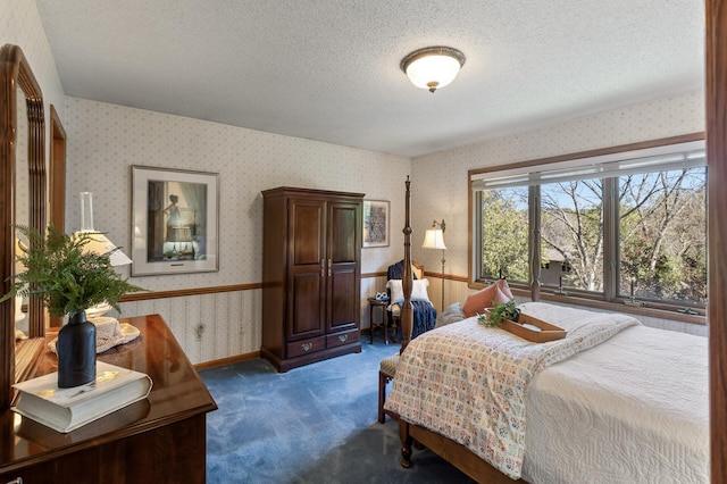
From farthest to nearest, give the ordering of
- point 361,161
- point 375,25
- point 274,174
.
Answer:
point 361,161 → point 274,174 → point 375,25

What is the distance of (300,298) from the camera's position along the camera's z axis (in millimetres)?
3740

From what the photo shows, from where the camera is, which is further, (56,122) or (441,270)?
(441,270)

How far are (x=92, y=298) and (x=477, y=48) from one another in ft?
7.72

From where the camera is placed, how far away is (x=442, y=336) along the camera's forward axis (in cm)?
214

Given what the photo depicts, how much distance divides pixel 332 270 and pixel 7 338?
9.70 ft

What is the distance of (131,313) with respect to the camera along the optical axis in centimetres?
330

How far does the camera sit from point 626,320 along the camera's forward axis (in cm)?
245

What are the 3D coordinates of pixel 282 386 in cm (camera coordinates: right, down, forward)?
(-76, 135, 329)

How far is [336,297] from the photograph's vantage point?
13.3 ft

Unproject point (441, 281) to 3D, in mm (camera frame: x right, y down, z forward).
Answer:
(1067, 537, 4832)

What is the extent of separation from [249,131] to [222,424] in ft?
9.55

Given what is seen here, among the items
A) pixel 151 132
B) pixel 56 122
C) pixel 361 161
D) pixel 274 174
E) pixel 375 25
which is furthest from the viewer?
pixel 361 161

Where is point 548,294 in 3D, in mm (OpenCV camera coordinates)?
(1935, 554, 3695)

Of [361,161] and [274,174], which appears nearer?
[274,174]

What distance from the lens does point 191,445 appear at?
111 cm

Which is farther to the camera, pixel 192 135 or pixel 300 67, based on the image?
pixel 192 135

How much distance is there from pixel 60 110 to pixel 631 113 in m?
4.78

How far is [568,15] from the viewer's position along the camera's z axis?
1.87m

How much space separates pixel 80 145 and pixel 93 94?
46 centimetres

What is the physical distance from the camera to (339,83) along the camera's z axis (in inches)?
107

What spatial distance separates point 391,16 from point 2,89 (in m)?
1.68

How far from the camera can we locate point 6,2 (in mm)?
1381
